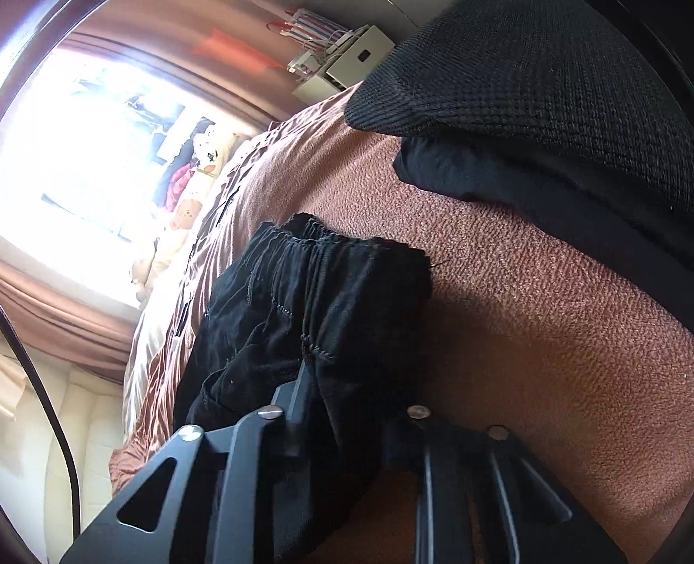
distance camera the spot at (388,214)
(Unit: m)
~0.148 m
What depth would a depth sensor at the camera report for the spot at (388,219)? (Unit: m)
~0.147 m
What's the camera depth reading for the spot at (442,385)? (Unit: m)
~0.093 m
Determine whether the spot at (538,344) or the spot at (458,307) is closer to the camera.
The spot at (538,344)
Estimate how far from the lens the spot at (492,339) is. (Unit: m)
~0.087 m
